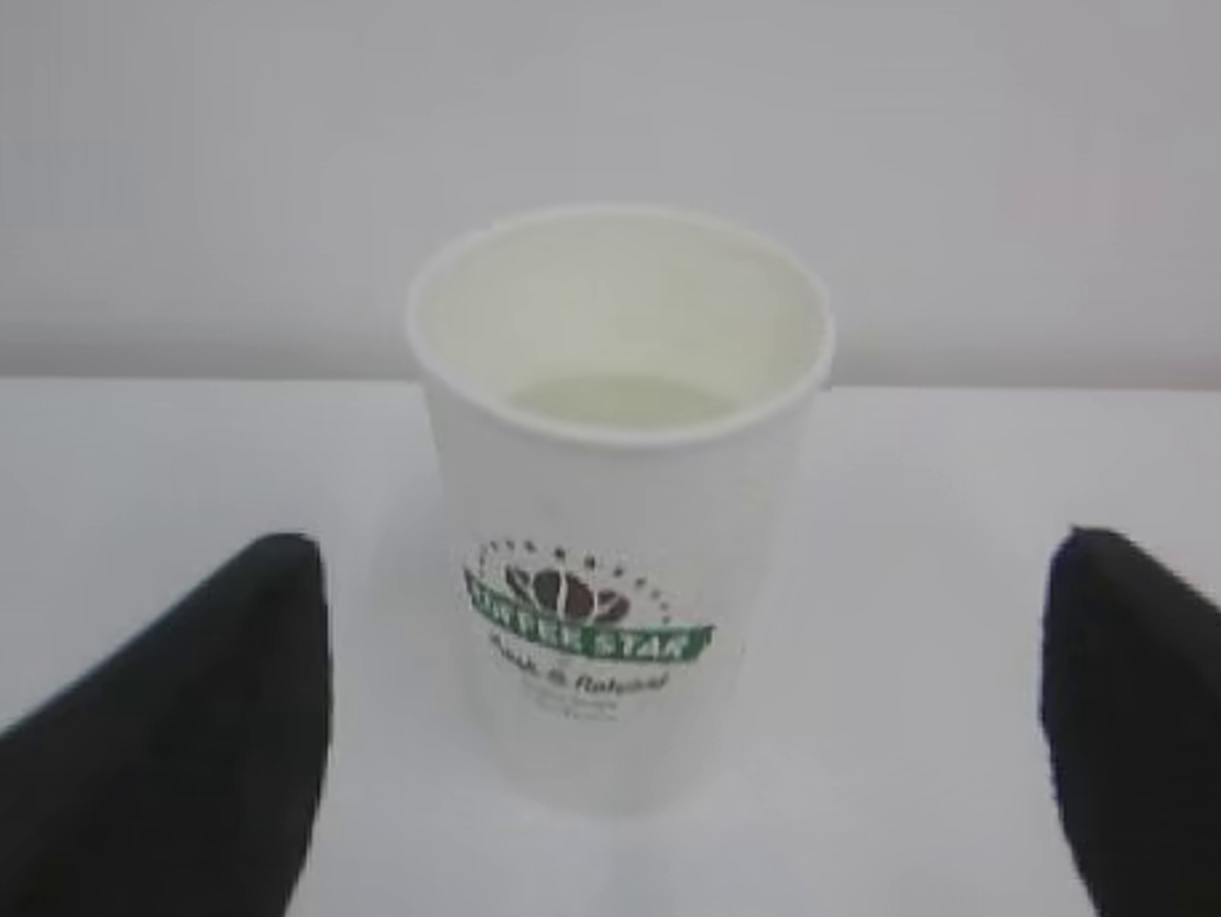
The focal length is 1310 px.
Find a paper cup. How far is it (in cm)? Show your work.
Location: (622, 361)
Edge pixels: (598, 210), (701, 760)
Span in the image = √((701 - 598)² + (760 - 210)²) = 560 px
Physical span ≈ 12.7 cm
Distance from the camera = focal length × physical span / span in the image = 1310 × 12.7 / 560 = 29.7 cm
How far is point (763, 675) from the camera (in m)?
0.334
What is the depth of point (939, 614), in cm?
35.5
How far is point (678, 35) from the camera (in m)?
0.397
